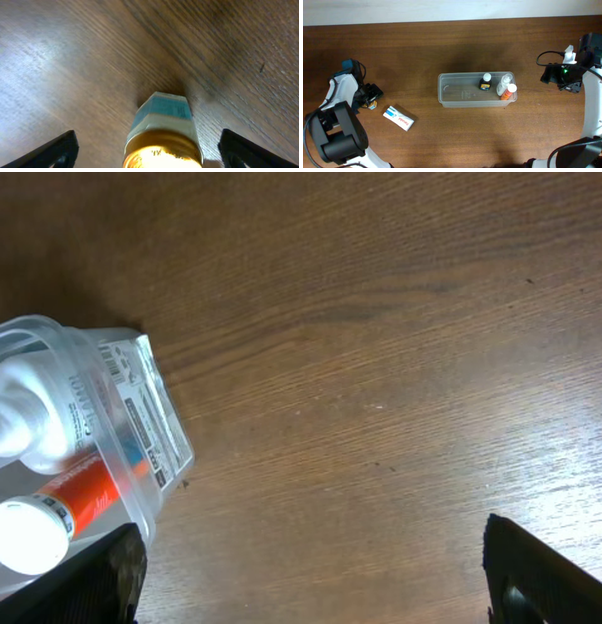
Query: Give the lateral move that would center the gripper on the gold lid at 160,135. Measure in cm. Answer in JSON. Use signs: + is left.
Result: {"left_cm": -0.6}
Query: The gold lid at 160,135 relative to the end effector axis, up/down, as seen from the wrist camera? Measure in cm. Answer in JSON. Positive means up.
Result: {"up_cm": 2.1}
